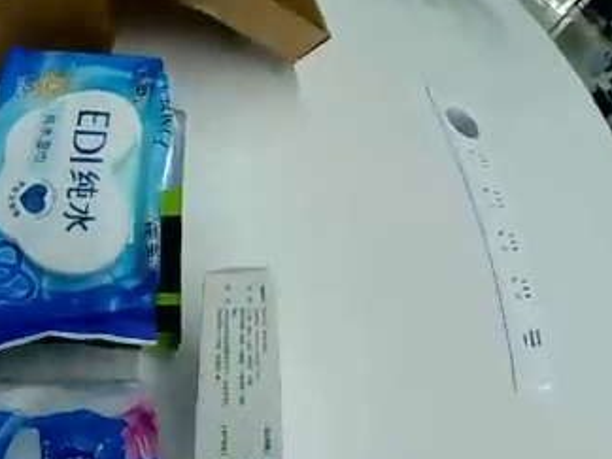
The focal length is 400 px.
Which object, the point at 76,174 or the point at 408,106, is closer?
the point at 76,174

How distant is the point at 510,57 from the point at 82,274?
66.2 cm

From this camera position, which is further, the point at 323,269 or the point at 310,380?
the point at 323,269

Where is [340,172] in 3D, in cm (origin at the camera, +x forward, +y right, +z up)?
(27.5, 2.5, 4.0)

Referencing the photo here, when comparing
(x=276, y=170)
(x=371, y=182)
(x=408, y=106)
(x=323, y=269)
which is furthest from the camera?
(x=408, y=106)

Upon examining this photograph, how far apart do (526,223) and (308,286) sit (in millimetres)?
241

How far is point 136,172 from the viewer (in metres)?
0.185

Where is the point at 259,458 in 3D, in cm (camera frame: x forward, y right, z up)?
(10.3, -1.2, -6.7)

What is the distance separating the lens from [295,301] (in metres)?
0.219

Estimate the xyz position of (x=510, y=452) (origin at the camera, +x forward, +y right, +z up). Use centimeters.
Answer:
(22.7, 15.6, -14.8)

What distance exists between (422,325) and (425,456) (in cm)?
8.2

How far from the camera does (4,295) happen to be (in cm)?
13.4

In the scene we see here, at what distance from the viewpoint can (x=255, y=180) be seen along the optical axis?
0.811ft

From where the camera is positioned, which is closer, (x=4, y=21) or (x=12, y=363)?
(x=12, y=363)

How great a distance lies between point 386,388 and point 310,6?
0.292 m

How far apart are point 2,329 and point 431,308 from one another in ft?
0.800

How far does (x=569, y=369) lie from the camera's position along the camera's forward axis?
28.5cm

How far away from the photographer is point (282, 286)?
22.0cm

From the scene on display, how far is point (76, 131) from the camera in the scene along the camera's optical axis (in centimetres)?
17.9

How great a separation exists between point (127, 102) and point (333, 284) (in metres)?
0.158

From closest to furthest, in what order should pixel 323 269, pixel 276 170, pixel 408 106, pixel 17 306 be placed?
pixel 17 306 → pixel 323 269 → pixel 276 170 → pixel 408 106

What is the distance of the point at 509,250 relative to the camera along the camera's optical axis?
0.311 meters

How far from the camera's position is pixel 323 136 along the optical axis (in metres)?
0.286
